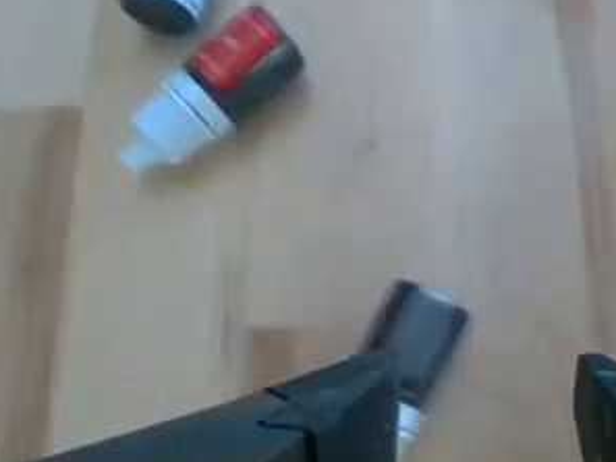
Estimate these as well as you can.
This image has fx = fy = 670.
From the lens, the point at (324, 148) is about 17 cm away.
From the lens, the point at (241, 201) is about 17 cm away.
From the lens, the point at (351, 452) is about 7 cm away.
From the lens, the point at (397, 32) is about 17 cm away.
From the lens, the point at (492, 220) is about 15 cm away.
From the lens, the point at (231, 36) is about 16 cm away.
